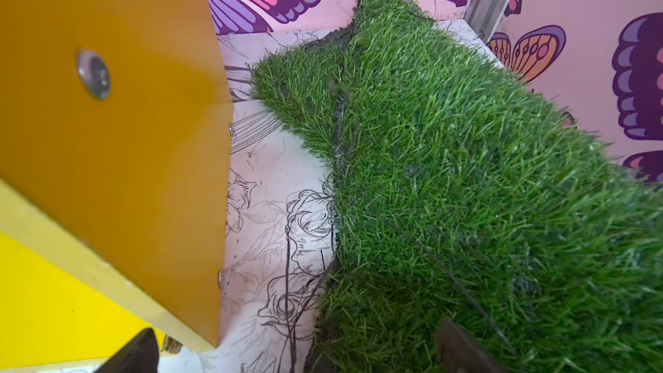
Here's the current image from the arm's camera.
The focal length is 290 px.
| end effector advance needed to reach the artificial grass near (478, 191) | 6 cm |
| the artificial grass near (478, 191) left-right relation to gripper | Right |
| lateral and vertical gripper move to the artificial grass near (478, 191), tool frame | Right: 9 cm; up: 2 cm |
